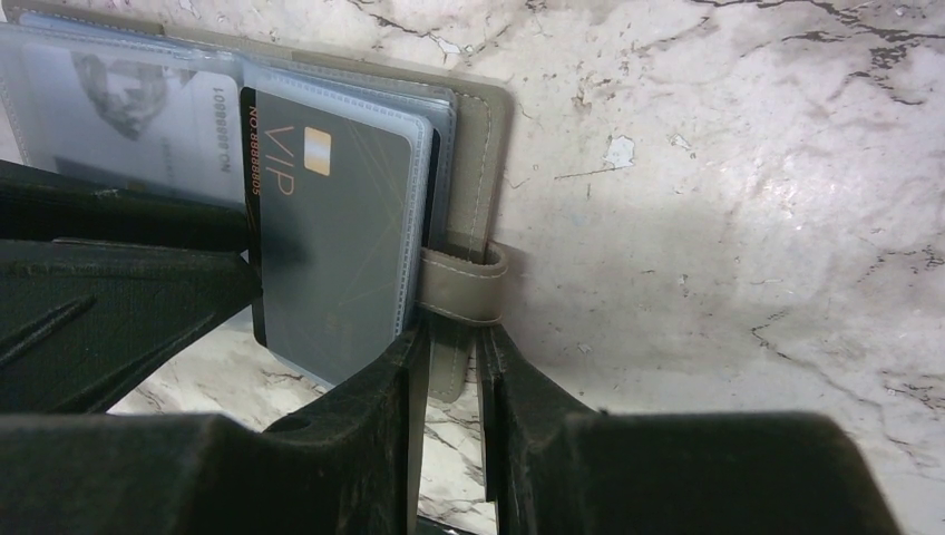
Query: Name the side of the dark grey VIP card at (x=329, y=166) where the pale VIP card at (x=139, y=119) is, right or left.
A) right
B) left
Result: B
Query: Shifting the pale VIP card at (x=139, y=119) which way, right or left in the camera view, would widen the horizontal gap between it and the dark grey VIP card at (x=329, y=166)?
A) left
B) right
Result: A
